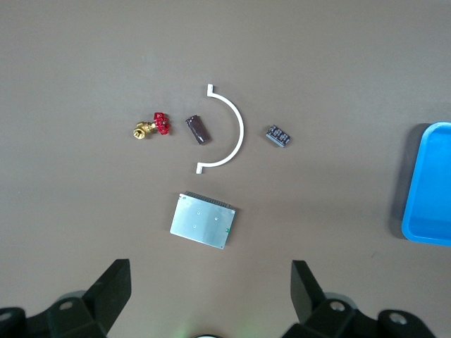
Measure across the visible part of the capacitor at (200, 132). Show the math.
Physical size ~ 6.8 cm
Edge pixels: (191, 116), (206, 143)
Size in the image = sqrt((206 - 191)**2 + (143 - 116)**2) = 31 px
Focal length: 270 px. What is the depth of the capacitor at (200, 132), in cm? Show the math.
Distance from the camera = focal length * physical size / size in the image = 270 * 6.8 / 31 = 59.2 cm
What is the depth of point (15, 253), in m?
0.711
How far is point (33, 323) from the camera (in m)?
0.101
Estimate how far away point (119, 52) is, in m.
0.610
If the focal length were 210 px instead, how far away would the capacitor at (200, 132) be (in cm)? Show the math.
Distance from the camera = focal length * physical size / size in the image = 210 * 6.8 / 31 = 46.1 cm
